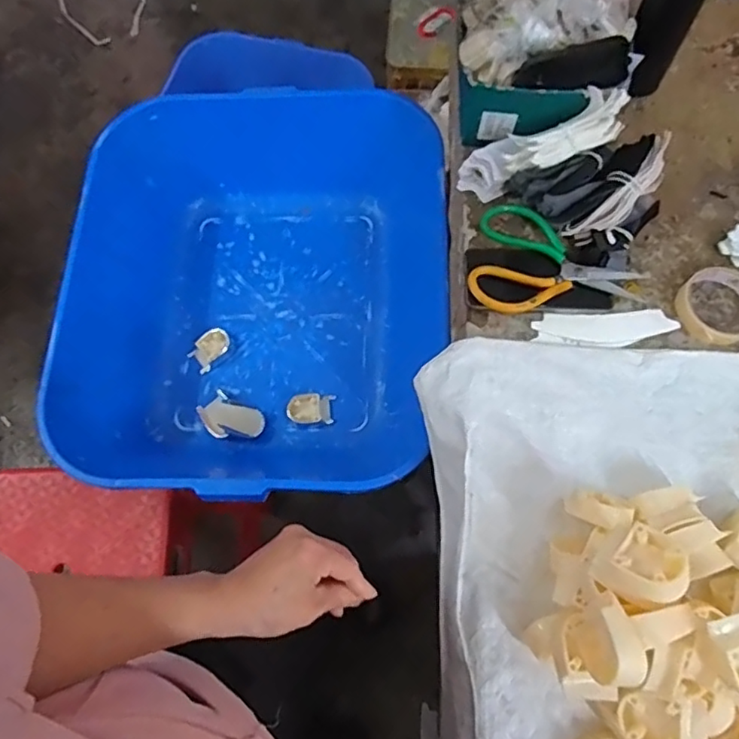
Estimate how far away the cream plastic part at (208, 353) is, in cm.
92.7
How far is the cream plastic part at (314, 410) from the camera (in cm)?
88.6
